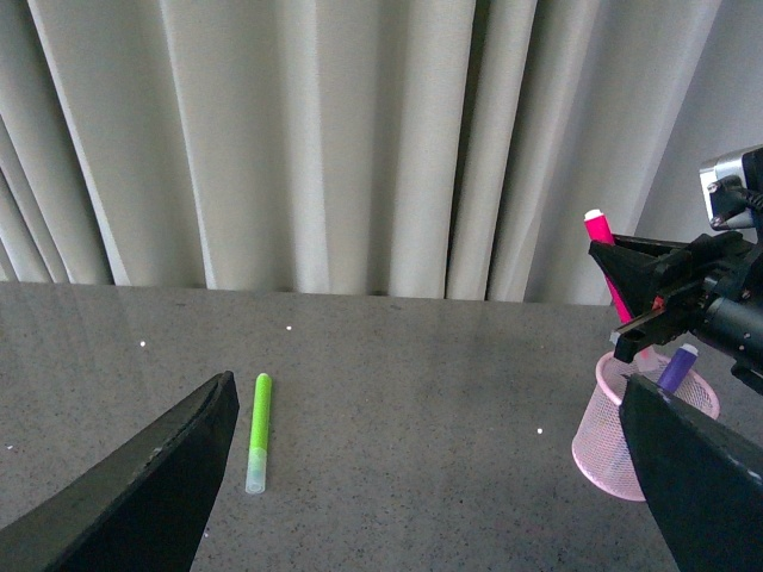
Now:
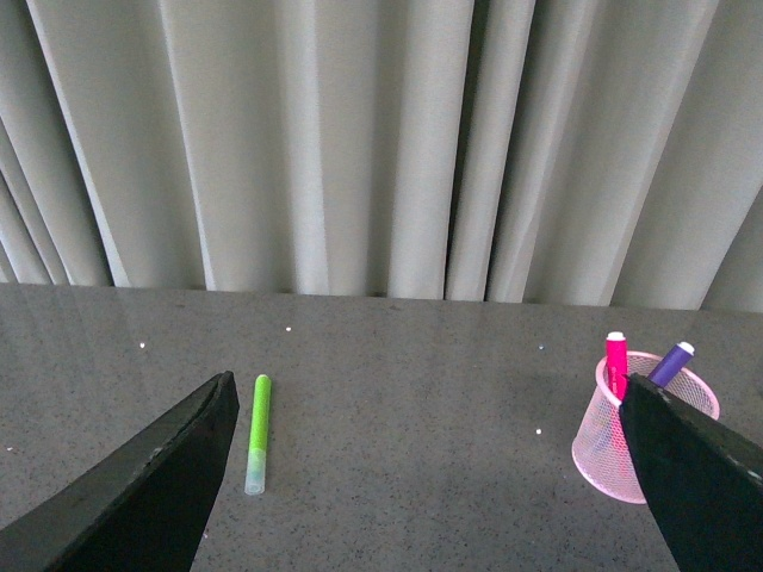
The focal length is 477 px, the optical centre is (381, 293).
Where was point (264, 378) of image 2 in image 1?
[264, 377]
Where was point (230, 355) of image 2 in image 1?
[231, 354]
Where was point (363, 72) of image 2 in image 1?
[364, 70]
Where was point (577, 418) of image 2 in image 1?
[578, 418]
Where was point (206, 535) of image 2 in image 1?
[207, 534]
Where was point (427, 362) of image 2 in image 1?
[428, 362]
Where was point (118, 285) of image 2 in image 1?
[118, 283]
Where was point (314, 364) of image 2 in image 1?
[314, 362]
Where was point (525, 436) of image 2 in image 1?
[526, 435]
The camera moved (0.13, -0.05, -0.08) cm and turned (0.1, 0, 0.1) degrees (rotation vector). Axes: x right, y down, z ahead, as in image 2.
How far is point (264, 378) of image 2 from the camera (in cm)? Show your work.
Same point in image 1: (264, 377)
Lens distortion: small
With the camera's turn undone = (264, 377) rotated by (-0.1, 0, -0.1) degrees = (264, 378)
Parallax in x = 264 - 264 = 0 px, too small to triangulate
Estimated depth: about 49.4 cm
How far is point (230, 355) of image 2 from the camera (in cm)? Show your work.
Same point in image 1: (231, 354)
Lens distortion: small
With the camera's turn undone = (231, 354) rotated by (-0.1, 0, -0.1) degrees = (231, 355)
Parallax in x = 231 - 230 = 1 px, too small to triangulate
Estimated depth: about 54.3 cm
